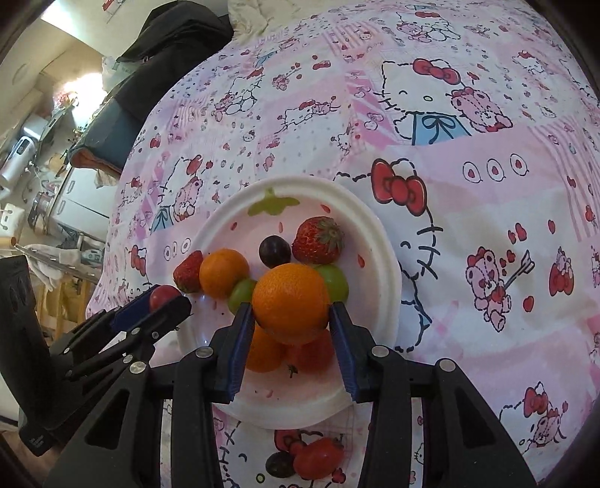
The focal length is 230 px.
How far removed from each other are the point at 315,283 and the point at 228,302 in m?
0.093

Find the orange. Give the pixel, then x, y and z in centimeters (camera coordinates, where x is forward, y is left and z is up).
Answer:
(291, 302), at (10.3, 0.0, -2.4)

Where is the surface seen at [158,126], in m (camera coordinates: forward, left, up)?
(0.354, 0.261, 0.242)

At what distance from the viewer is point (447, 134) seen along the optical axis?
13.0cm

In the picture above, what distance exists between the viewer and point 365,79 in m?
0.193

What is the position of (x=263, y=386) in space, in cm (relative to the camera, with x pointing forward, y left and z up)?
(15.8, 2.2, -10.8)

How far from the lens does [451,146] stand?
127 millimetres

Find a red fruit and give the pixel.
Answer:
(319,458)

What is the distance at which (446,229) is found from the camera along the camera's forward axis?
12.2 cm

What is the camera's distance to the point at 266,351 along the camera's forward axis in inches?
5.62

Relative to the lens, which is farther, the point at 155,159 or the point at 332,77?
the point at 155,159

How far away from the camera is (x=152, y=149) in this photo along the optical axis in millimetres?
352

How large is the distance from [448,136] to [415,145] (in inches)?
1.19

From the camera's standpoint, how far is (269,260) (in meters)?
0.186

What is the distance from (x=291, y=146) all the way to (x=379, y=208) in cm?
11.0

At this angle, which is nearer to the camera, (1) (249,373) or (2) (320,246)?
(2) (320,246)

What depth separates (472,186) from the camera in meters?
0.113

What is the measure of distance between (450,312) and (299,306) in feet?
0.310

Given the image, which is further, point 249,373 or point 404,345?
point 249,373
